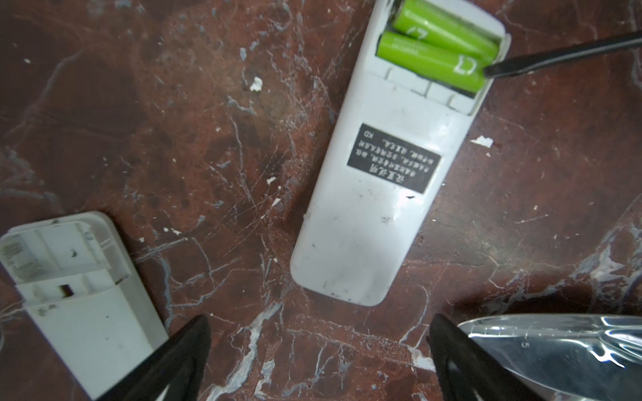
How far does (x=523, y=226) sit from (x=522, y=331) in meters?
0.058

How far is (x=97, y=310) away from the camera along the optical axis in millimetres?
117

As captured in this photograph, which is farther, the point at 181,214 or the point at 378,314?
the point at 378,314

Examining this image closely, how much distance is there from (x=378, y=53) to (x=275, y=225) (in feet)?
0.294

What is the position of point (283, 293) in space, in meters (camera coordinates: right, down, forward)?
(-0.023, 0.054, 0.138)

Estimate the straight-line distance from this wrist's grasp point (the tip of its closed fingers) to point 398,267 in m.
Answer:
0.049

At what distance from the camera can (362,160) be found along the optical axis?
99 mm

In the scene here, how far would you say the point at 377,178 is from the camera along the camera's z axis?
3.98 inches

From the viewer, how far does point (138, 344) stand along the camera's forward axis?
0.420 ft

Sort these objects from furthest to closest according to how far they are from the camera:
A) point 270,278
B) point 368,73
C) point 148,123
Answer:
point 270,278 → point 148,123 → point 368,73

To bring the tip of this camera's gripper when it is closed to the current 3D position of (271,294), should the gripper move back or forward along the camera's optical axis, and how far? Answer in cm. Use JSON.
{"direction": "forward", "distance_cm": 4.4}

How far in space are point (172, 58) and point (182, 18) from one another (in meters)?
0.016

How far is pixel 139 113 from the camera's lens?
107 mm

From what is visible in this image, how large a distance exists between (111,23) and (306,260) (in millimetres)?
130

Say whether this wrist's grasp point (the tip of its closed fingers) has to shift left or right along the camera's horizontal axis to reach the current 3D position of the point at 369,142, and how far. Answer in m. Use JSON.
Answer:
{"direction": "right", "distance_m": 0.022}

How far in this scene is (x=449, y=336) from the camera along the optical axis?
0.080 metres

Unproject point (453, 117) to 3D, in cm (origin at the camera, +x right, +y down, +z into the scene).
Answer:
(5.6, -3.2, 9.4)

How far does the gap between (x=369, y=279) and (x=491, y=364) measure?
2.18 inches

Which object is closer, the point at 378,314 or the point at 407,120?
the point at 407,120

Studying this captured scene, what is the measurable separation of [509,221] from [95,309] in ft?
0.745

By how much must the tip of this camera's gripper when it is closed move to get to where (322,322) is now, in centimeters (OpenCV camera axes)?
(0.2, 2.3, 5.1)

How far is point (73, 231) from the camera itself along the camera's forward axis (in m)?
0.112

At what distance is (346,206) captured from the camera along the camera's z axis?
0.344ft

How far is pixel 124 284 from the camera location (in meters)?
0.121

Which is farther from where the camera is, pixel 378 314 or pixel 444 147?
pixel 378 314

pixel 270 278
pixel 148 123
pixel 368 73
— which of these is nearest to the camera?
pixel 368 73

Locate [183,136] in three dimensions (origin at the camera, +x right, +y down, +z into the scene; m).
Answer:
(-0.067, -0.029, 0.110)
